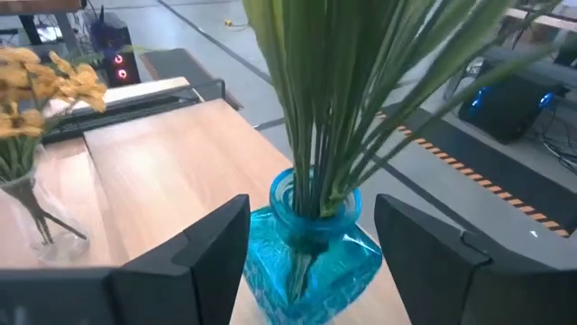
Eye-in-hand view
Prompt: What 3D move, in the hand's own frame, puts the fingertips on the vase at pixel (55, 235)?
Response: Left 322 millimetres, then down 171 millimetres, then forward 231 millimetres

